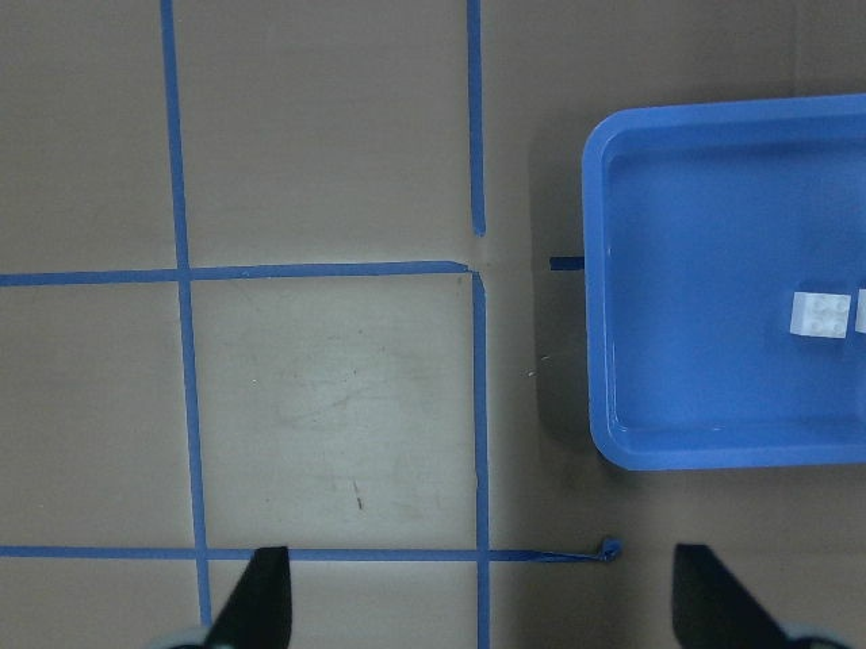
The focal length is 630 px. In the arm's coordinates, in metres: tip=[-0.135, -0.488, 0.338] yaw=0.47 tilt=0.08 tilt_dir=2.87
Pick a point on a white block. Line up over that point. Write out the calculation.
White block: at (819, 314)
Spot straight below the gripper: (480, 371)
Offset right in the image ≈ 0.251 m
Offset up in the image ≈ 0.042 m
Image right, in the arm's axes = (cos(yaw), sin(yaw)) = (cos(0.47), sin(0.47)) = (0.892, 0.453)
Image up, in the arm's axes = (-sin(yaw), cos(yaw)) = (-0.453, 0.892)
Move = offset right × image right + offset up × image up = 0.251 × (0.892, 0.453) + 0.042 × (-0.453, 0.892) = (0.205, 0.151) m
Goal = tip + move = (-0.135, -0.488) + (0.205, 0.151) = (0.070, -0.337) m
Distance to move = √(0.205² + 0.151²) = 0.255 m
Already lined up (within 0.02 m)? 0.255 ≥ 0.02, so no
